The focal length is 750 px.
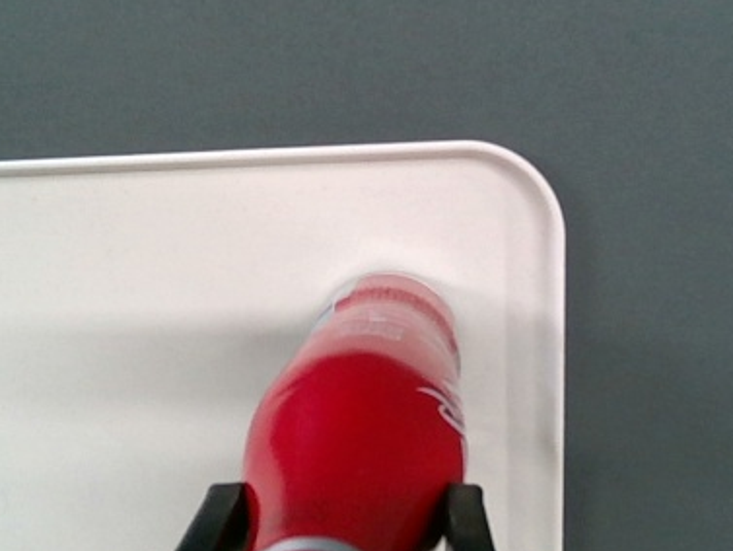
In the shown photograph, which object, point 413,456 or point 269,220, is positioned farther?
point 269,220

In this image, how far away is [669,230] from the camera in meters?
0.268

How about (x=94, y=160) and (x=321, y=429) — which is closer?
(x=321, y=429)

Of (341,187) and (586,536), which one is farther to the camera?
(586,536)

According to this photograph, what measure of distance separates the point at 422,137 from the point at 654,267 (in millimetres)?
97

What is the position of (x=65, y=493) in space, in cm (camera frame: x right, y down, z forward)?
(-12.4, 9.0, 31.1)

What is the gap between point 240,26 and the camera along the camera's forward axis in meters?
0.265

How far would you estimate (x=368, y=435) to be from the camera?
146 mm

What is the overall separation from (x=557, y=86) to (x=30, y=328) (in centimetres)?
22.0

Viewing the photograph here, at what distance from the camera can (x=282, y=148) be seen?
27.3 centimetres

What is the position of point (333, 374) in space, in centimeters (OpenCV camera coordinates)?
(-0.7, 2.2, 16.5)

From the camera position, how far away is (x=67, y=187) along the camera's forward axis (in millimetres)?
283

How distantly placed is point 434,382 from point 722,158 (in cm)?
15.7

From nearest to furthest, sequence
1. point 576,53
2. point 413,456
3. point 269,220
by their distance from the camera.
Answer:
point 413,456
point 576,53
point 269,220

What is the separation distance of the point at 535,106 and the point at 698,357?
0.368 feet

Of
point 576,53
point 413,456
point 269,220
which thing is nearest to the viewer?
point 413,456

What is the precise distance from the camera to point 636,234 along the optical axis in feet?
0.883

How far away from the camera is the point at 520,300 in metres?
0.276

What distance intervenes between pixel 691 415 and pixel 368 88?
0.566 feet

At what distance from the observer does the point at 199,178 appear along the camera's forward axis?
0.910ft

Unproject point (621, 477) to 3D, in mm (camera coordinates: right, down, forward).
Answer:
(100, 79, 291)

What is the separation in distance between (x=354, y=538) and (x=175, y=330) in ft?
0.606

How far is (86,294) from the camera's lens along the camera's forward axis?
291 mm
